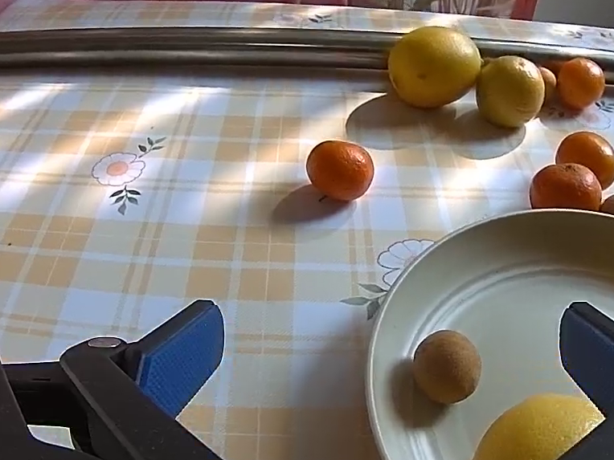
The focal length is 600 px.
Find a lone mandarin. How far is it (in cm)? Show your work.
Position in the image: (341, 171)
Endpoints: (306, 161), (372, 180)
Span in pixels = sqrt((372 - 306)^2 + (180 - 161)^2) = 69 px
Physical span: about 3.4 cm
Depth = focal length * physical span / span in pixels = 600 * 3.4 / 69 = 29.6 cm
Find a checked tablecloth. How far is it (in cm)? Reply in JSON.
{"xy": [39, 203], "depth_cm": 27.9}
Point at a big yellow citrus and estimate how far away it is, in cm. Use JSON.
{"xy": [538, 432], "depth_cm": 15.8}
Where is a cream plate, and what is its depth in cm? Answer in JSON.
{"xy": [505, 275], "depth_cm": 26.3}
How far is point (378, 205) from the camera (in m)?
0.312
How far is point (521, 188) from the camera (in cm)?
33.7
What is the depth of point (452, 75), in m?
0.371
